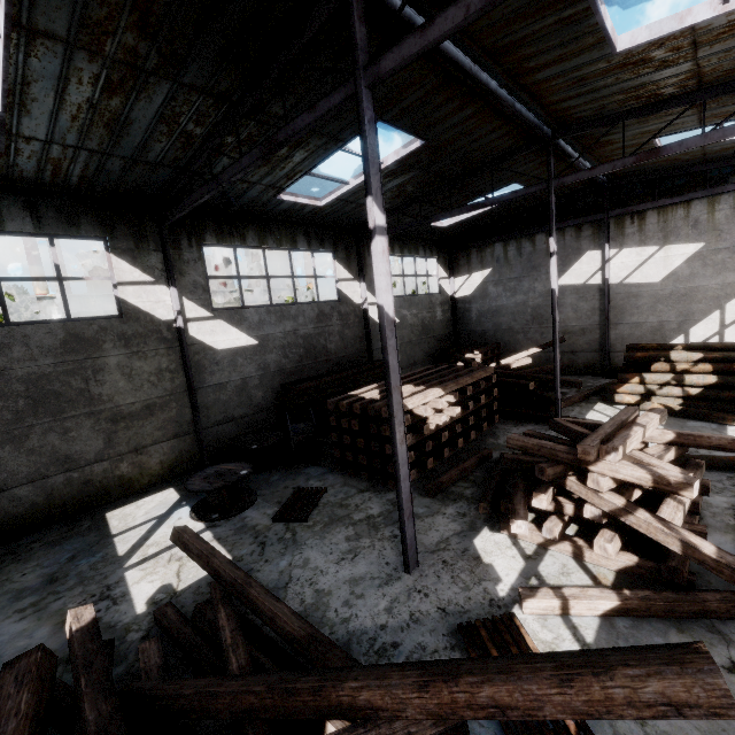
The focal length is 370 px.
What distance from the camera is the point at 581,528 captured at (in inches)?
261

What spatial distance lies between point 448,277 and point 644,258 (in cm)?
937

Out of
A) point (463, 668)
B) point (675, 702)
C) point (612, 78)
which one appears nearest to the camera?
point (675, 702)

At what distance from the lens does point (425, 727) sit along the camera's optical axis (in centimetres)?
250

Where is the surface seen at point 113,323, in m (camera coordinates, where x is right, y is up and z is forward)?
(-6.70, 1.16, 9.68)

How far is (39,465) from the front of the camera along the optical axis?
869cm

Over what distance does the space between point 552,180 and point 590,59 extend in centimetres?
383

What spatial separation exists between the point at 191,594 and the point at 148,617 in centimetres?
62

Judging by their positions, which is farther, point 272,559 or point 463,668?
point 272,559

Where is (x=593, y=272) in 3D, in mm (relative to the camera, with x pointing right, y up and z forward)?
(10497, 4407, 17094)

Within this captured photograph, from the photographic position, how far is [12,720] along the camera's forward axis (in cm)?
243

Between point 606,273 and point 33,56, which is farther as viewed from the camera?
point 606,273

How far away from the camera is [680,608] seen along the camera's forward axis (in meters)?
4.65

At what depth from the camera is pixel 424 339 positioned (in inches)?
794

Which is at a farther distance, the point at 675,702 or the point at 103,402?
the point at 103,402

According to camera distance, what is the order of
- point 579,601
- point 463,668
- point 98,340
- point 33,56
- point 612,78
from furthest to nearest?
point 98,340 → point 612,78 → point 33,56 → point 579,601 → point 463,668

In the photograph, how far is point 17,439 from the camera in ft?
27.6

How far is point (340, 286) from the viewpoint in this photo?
51.0 feet

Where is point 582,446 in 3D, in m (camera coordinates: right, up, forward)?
(3.28, -1.20, 5.60)

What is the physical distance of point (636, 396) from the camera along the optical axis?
41.5 feet

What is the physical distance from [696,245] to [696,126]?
19.3ft

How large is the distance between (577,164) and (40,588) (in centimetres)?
1822

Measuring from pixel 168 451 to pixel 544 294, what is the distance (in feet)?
58.8
